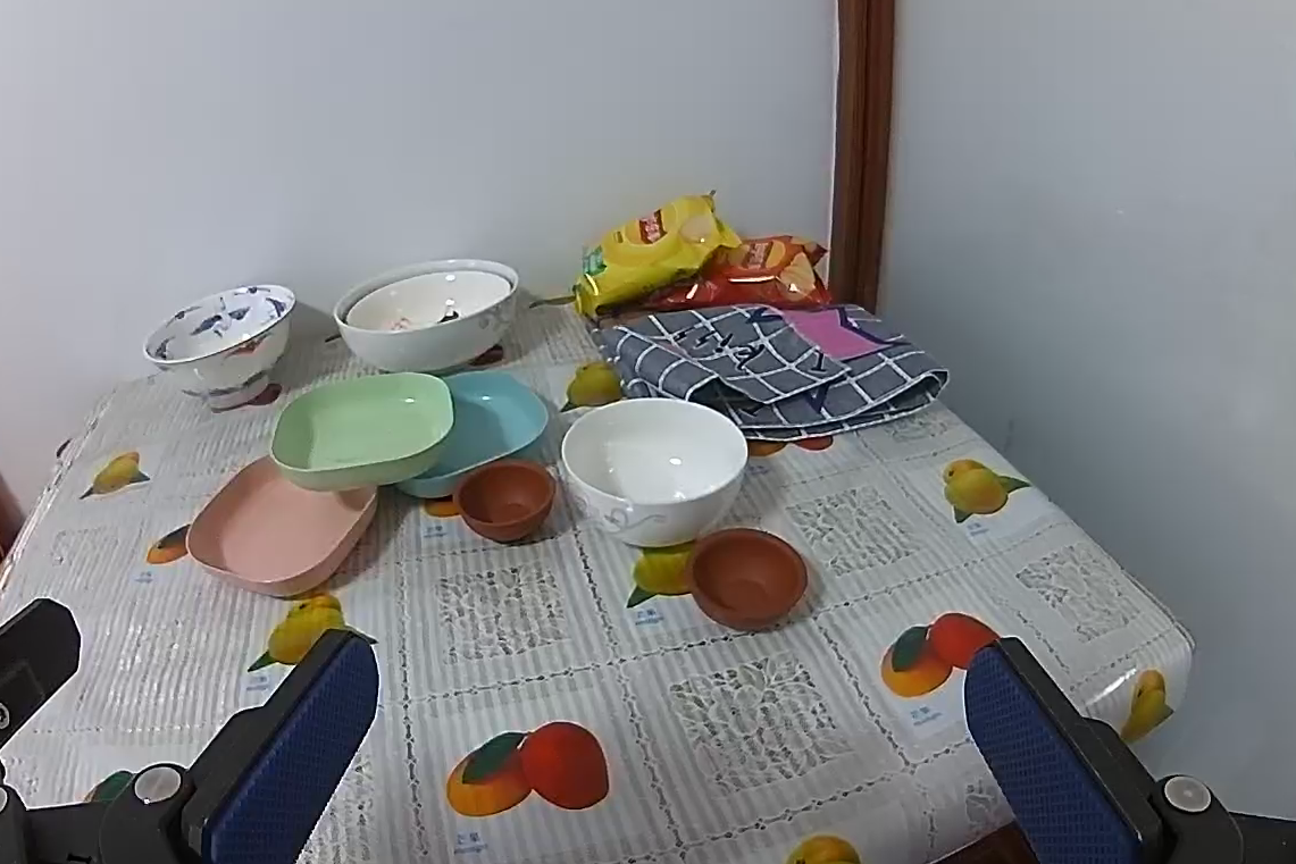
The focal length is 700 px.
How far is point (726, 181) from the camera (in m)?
0.831
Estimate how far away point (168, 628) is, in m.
0.386
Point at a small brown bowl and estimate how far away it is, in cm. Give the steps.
Pixel: (747, 576)
Endpoints: (692, 555), (797, 601)
Size in the image = sqrt((797 - 692)^2 + (601 - 555)^2) = 115 px
Actual size: about 6.9 cm
Depth = focal length * actual size / size in the image = 700 * 6.9 / 115 = 42.0 cm
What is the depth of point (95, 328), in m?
0.644
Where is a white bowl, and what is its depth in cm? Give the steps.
Pixel: (653, 468)
Endpoints: (566, 472), (742, 472)
Size in the image = 742 - 566 = 176 px
Actual size: about 11.6 cm
Depth = focal length * actual size / size in the image = 700 * 11.6 / 176 = 46.1 cm
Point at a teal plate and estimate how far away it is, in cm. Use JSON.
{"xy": [501, 417], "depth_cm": 58.8}
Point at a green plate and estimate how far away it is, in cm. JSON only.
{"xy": [357, 432], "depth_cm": 52.9}
